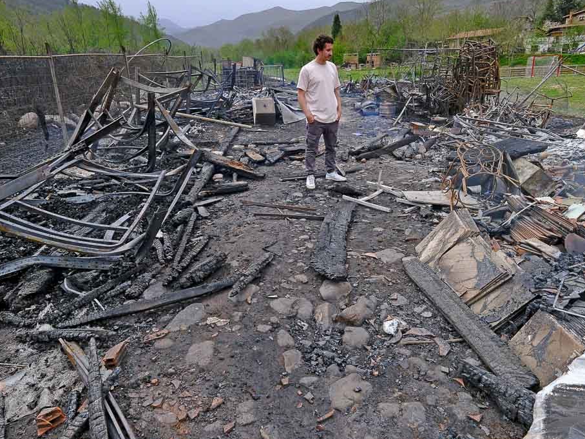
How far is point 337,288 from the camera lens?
3412mm

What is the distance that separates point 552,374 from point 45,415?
3.03 m

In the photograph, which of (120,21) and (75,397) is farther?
(120,21)

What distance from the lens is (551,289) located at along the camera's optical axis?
10.1 ft

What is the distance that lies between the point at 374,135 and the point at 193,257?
763 cm

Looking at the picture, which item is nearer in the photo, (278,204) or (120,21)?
(278,204)

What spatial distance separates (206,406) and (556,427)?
1.91 meters

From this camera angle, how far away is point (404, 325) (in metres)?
2.97

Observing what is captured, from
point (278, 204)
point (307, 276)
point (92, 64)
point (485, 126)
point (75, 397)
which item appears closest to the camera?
point (75, 397)

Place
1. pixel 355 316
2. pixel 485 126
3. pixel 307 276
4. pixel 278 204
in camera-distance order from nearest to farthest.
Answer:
1. pixel 355 316
2. pixel 307 276
3. pixel 278 204
4. pixel 485 126

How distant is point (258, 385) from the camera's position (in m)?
2.47

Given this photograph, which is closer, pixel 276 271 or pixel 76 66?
pixel 276 271

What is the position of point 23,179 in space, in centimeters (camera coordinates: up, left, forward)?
(37, 248, 358)

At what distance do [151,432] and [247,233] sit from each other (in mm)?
2531

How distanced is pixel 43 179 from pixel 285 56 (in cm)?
4897

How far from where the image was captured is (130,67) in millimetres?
14357

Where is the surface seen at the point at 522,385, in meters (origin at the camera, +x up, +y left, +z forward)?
(-1.00, -1.40, 2.32)

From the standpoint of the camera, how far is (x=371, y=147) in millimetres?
8174

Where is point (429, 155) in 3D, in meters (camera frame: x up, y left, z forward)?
(1.34, -2.87, 7.96)

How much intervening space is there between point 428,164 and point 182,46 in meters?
39.7

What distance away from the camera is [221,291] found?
11.1ft

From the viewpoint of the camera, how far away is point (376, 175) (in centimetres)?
682

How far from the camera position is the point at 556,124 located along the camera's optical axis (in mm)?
10228
